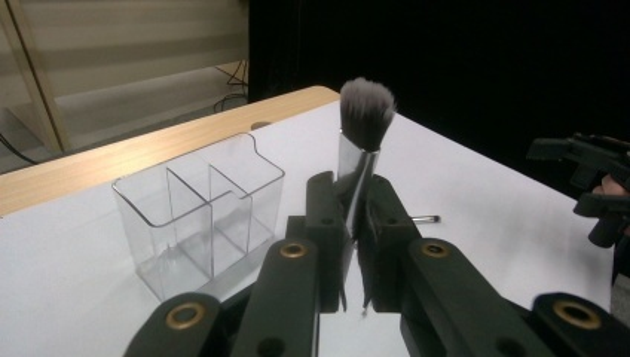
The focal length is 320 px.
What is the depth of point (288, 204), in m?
0.393
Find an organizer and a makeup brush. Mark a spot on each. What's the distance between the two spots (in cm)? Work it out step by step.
Organizer: pixel (198, 203), depth ≈ 24.7 cm
Makeup brush: pixel (369, 107), depth ≈ 7.6 cm
Offset across the image ≈ 10.9 cm
Depth offset = 24.7 - 7.6 = 17.1 cm
Total distance = √(offset across the image² + depth offset²) = √(10.9² + 17.1²) = 20.3 cm
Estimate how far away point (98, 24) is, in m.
1.218
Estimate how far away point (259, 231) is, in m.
0.316
